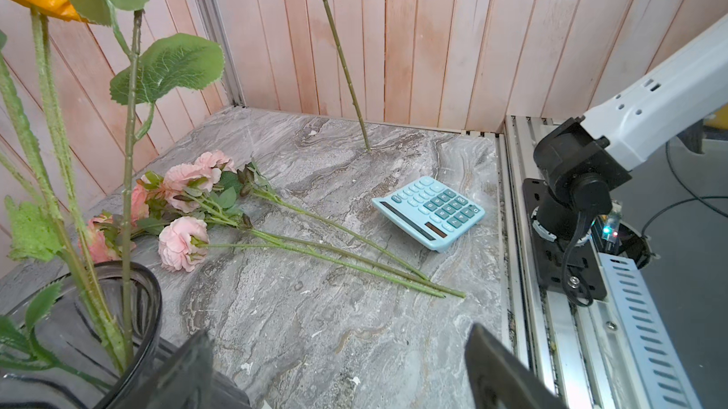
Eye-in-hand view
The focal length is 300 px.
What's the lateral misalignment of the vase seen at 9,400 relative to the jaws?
Left by 16.5 centimetres.

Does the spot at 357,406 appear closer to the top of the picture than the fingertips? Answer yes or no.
No.

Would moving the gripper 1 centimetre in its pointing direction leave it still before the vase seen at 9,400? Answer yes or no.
Yes.

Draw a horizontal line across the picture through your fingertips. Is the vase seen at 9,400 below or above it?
Below.

